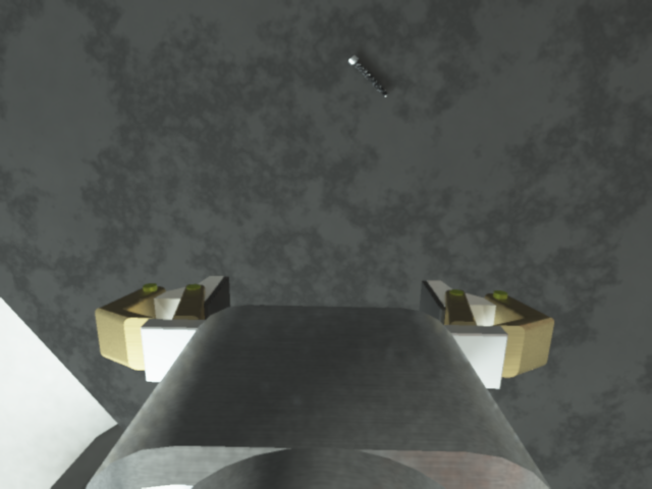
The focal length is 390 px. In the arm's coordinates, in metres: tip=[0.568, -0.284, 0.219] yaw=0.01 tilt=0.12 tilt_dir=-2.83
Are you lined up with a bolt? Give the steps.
Bolt: pixel (367, 74)
Where the gripper would land: (346, 223)
Offset right in the picture: about 0.011 m
Offset up in the picture: about 0.095 m
Picture right, in the arm's axes = (cos(yaw), sin(yaw)) = (cos(0.01), sin(0.01)) = (1.000, 0.010)
Picture up, in the arm's axes = (-sin(yaw), cos(yaw)) = (-0.010, 1.000)
Move = offset right * picture right + offset up * picture up = 0.011 * (1.000, 0.010) + 0.095 * (-0.010, 1.000) = (0.010, 0.095) m
Goal = tip + move = (0.568, -0.284) + (0.010, 0.095) = (0.578, -0.189) m
Distance to move = sqrt(0.010^2 + 0.095^2) = 0.096 m
Lined up (within 0.02 m)? 0.096 >= 0.02, so no
